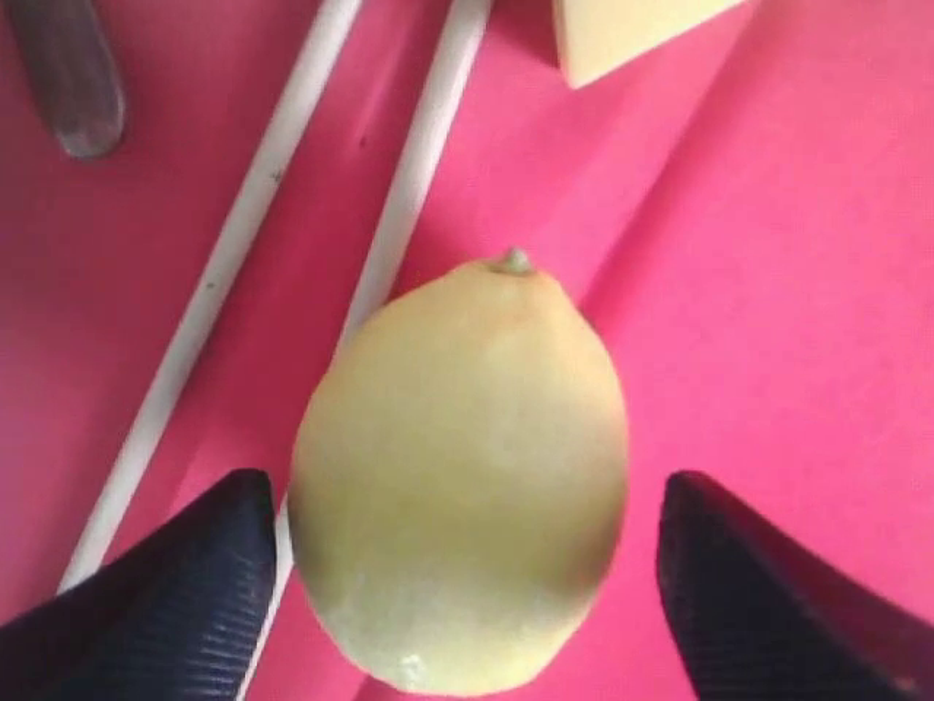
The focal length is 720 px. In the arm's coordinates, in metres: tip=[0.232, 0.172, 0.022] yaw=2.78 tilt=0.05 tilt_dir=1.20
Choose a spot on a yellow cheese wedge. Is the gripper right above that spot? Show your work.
Yellow cheese wedge: at (601, 32)
Going straight down, the gripper lands at: (473, 523)
Offset right in the picture ≈ 0.016 m
Offset up in the picture ≈ 0.077 m
Picture right, in the arm's axes = (cos(yaw), sin(yaw)) = (cos(2.78), sin(2.78)) = (-0.935, 0.354)
Picture up, in the arm's axes = (-sin(yaw), cos(yaw)) = (-0.354, -0.935)
Move = offset right * picture right + offset up * picture up = 0.016 * (-0.935, 0.354) + 0.077 * (-0.354, -0.935) = (-0.042, -0.066) m
Target = tip + move = (0.232, 0.172) + (-0.042, -0.066) = (0.190, 0.106) m
Length of the move = sqrt((-0.042)^2 + (-0.066)^2) = 0.078 m
Lined up (within 0.02 m)? 0.078 >= 0.02, so no
